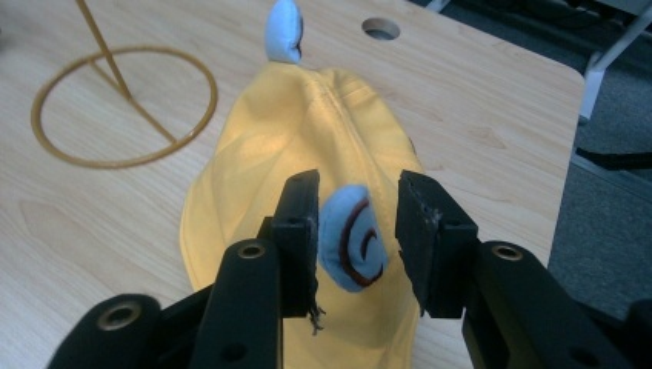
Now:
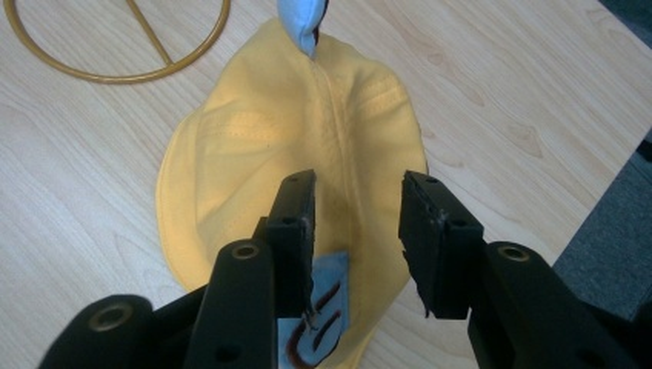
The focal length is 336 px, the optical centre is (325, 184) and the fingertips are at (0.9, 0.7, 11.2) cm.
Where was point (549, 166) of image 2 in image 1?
[515, 153]
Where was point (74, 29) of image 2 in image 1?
[91, 134]
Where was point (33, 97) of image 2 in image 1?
[59, 191]
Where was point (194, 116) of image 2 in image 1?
[205, 169]
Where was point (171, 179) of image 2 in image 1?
[193, 225]
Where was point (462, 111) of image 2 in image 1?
[426, 128]
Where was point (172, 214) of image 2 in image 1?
[200, 253]
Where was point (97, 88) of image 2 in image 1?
[115, 173]
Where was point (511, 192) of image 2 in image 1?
[492, 179]
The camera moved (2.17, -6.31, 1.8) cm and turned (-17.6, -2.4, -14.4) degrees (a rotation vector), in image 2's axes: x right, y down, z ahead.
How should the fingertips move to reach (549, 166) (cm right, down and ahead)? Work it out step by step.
Match in image 1: (515, 153)
Lens distortion: small
With the camera's turn undone = (515, 153) rotated by (17.6, 2.4, 14.4) degrees = (561, 98)
Shift in y = 98 - 166 = -68 px
Pixels from centre = 98 - 184 = -86 px
Depth = (focal length · move down - pixels from centre · move ahead) / shift = (336 · (-6.31) - (-86) · 1.8) / (-68) = (-2120.16 - (-154.8)) / (-68) = -1965.36 / (-68) = 28.9 cm
Right of the camera ≈ 19.6 cm
Down from the camera ≈ -1.5 cm
From the fingertips = (right, down, depth) - fingertips = (19.6, -1.5, 28.9) - (0.9, 0.7, 11.2) = (18.7, -2.2, 17.7) cm
Between the fingers? no
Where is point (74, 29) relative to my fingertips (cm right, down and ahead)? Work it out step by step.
Match in image 1: (91, 134)
Lens distortion: small
With the camera's turn undone = (91, 134) rotated by (17.6, 2.4, 14.4) degrees = (118, -40)
Shift in y = -40 - 29 = -69 px
Pixels from centre = -40 - 184 = -224 px
Depth = (focal length · move down - pixels from centre · move ahead) / shift = (336 · (-6.31) - (-224) · 1.8) / (-69) = (-2120.16 - (-403.2)) / (-69) = -1716.96 / (-69) = 24.9 cm
Right of the camera ≈ -18.8 cm
Down from the camera ≈ -11.6 cm
From the fingertips = (right, down, depth) - fingertips = (-18.8, -11.6, 24.9) - (0.9, 0.7, 11.2) = (-19.7, -12.3, 13.7) cm
Between the fingers? no
